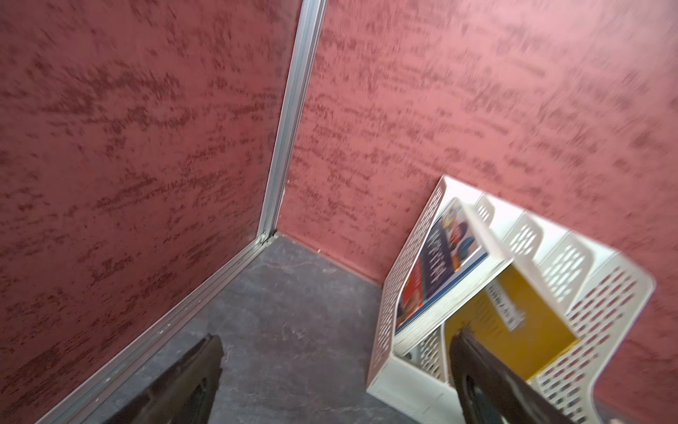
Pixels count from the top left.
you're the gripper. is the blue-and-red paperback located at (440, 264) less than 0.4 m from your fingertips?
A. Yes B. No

A

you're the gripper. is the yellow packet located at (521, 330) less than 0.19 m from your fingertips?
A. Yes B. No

B

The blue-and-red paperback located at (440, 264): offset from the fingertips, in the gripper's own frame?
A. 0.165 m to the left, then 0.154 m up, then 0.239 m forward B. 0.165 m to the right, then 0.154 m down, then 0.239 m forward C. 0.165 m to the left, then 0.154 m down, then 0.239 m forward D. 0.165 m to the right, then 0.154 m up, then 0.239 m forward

B

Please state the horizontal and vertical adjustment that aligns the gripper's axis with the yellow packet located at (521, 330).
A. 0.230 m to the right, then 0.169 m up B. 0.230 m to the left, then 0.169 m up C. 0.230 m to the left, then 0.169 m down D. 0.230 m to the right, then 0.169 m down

D

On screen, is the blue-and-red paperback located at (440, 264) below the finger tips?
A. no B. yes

A

